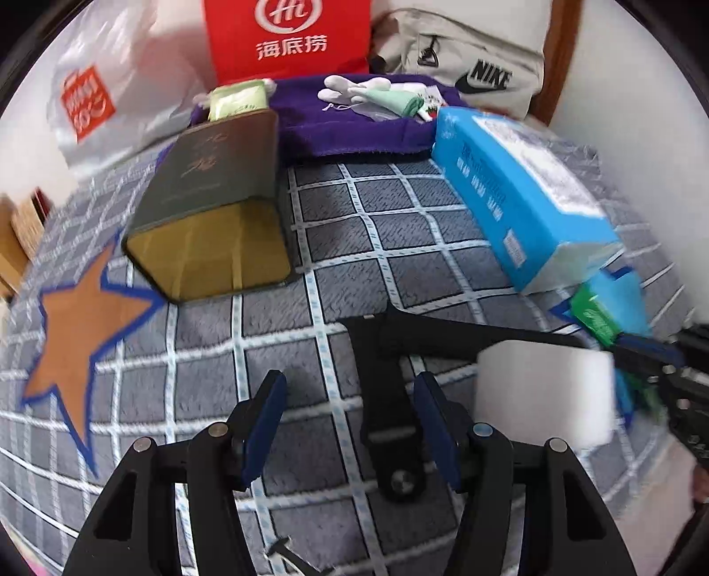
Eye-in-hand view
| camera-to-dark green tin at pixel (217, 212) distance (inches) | 3.7 |
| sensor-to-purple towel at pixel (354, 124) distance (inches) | 7.1 |
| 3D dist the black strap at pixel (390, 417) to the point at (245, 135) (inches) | 6.5 |
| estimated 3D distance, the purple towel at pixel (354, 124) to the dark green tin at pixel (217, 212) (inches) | 5.8 |
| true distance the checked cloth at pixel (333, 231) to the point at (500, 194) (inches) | 4.3 |
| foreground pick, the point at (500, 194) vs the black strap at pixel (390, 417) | black strap at pixel (390, 417) |
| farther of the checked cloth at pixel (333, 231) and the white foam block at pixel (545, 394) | checked cloth |
